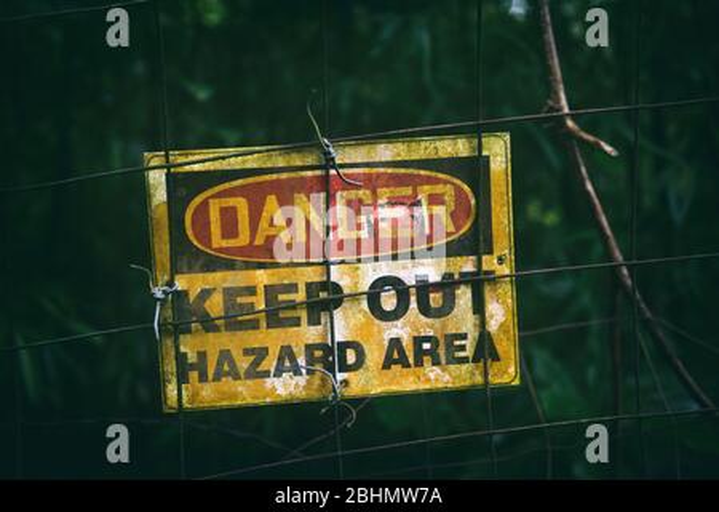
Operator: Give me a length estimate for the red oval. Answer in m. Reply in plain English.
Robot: The longest side of the red oval is approximately 0.283 m.
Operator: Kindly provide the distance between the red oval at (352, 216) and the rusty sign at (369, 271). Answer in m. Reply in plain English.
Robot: From the red oval at (352, 216) to the rusty sign at (369, 271) it is 0.057 m.
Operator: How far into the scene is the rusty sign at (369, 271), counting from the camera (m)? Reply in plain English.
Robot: From where the picture was taken, the rusty sign at (369, 271) is about 1.206 m away.
